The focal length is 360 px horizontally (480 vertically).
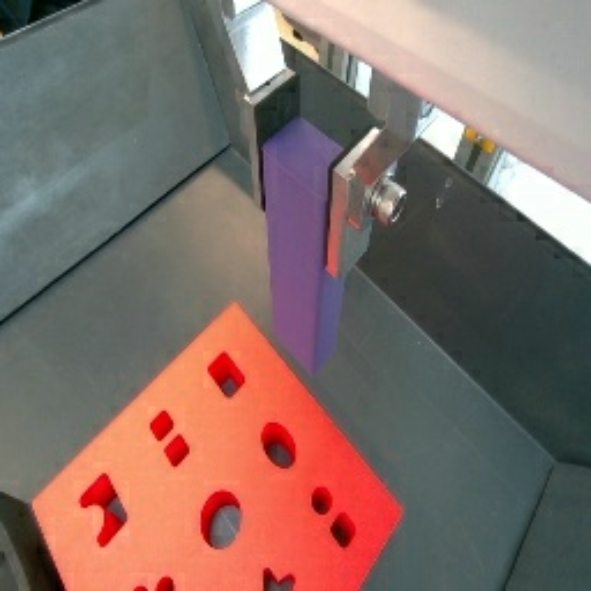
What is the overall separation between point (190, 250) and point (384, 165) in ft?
1.355

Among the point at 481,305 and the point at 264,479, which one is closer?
the point at 264,479

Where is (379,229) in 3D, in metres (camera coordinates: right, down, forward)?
(0.111, -0.060, 0.441)

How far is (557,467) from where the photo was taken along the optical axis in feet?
1.217

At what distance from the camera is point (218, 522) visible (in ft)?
1.108

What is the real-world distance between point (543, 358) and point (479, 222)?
4.67 inches

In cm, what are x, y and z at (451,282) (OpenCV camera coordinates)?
(17.8, -1.0, 39.4)

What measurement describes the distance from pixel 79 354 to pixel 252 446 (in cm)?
23.6

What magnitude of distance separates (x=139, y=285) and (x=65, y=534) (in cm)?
23.2

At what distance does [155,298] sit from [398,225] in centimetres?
30.5

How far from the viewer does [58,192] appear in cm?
46.0

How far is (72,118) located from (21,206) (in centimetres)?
10.5

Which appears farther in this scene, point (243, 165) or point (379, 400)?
point (243, 165)

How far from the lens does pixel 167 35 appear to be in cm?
52.2

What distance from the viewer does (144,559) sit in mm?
290

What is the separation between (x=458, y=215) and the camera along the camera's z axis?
14.16 inches

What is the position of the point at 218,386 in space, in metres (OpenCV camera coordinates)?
(-0.070, 0.068, 0.356)

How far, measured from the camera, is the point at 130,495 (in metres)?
0.311

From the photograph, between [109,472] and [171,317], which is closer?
[109,472]

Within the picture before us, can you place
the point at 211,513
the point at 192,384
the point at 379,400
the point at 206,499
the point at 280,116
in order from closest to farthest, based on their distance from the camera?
the point at 280,116 < the point at 206,499 < the point at 211,513 < the point at 192,384 < the point at 379,400

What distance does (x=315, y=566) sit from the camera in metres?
0.291

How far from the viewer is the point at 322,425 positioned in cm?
34.2

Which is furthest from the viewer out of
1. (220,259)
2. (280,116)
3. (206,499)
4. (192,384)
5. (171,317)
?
(220,259)
